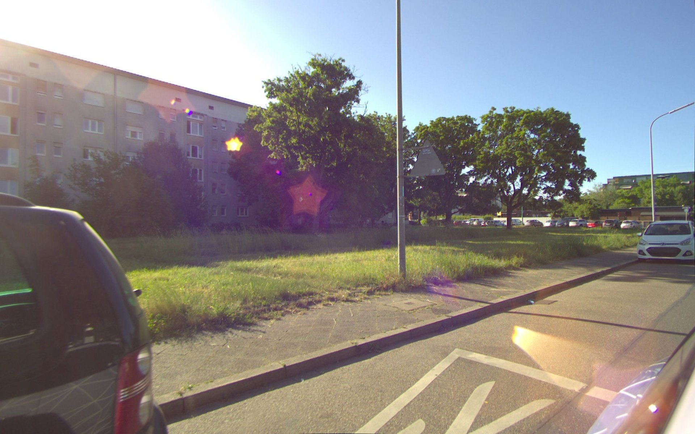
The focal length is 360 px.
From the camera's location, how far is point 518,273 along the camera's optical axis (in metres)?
9.53

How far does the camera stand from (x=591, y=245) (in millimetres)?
16261

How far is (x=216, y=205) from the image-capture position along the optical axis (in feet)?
148

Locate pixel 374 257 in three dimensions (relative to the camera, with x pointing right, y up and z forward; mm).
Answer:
(1011, -1382, 11484)

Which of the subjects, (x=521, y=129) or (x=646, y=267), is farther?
(x=521, y=129)

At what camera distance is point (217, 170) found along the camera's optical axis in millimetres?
45127

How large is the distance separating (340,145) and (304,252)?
15.0 meters

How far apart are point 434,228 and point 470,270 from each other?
15565 mm

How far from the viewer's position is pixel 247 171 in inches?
1440

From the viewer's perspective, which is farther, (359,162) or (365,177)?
(359,162)

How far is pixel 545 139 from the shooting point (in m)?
36.0

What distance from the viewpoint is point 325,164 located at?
26.7 metres

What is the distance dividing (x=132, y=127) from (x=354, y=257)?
36.8 metres

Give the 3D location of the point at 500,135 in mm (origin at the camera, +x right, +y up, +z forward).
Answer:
(19690, 9339, 44801)

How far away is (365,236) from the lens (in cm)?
1910

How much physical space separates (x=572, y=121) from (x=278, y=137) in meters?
32.3

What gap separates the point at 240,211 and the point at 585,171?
131 feet

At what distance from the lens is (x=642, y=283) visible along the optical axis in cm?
839

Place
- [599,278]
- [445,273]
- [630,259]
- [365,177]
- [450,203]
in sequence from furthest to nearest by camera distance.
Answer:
[450,203]
[365,177]
[630,259]
[599,278]
[445,273]

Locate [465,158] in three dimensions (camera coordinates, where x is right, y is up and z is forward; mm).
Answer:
(16445, 6953, 48178)

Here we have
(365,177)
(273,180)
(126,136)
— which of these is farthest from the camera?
(126,136)

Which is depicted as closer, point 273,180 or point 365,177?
point 365,177

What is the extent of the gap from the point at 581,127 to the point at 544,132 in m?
6.62
